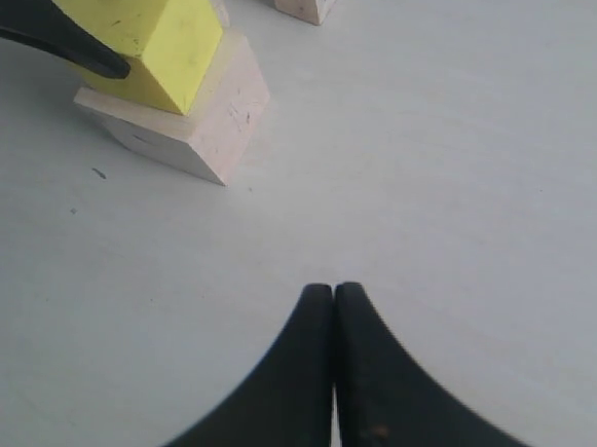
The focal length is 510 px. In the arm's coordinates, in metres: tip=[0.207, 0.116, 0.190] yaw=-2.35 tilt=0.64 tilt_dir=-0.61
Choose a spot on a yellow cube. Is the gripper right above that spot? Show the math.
Yellow cube: pixel (142, 4)
Spot straight below the gripper: (364, 325)
Gap right in the picture ≈ -0.103 m
Gap up in the picture ≈ 0.150 m
Picture right, in the arm's axes = (cos(yaw), sin(yaw)) = (cos(-2.35), sin(-2.35)) = (-0.703, -0.711)
Picture up, in the arm's axes = (-sin(yaw), cos(yaw)) = (0.711, -0.703)
Move = gap right · picture right + gap up · picture up = -0.103 · (-0.703, -0.711) + 0.150 · (0.711, -0.703) = (0.179, -0.032) m
Target = tip + move = (0.207, 0.116) + (0.179, -0.032) = (0.386, 0.084) m
Distance to move = √(0.179² + (-0.032)²) = 0.182 m
Lined up (within 0.02 m)? 0.182 ≥ 0.02, so no
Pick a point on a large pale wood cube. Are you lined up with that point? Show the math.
Large pale wood cube: pixel (201, 143)
Spot straight below the gripper: (364, 325)
Gap right in the picture ≈ -0.096 m
Gap up in the picture ≈ 0.105 m
Picture right, in the arm's axes = (cos(yaw), sin(yaw)) = (cos(-2.35), sin(-2.35)) = (-0.703, -0.711)
Picture up, in the arm's axes = (-sin(yaw), cos(yaw)) = (0.711, -0.703)
Move = gap right · picture right + gap up · picture up = -0.096 · (-0.703, -0.711) + 0.105 · (0.711, -0.703) = (0.142, -0.006) m
Target = tip + move = (0.207, 0.116) + (0.142, -0.006) = (0.349, 0.110) m
Distance to move = √(0.142² + (-0.006)²) = 0.142 m
Lined up (within 0.02 m)? 0.142 ≥ 0.02, so no
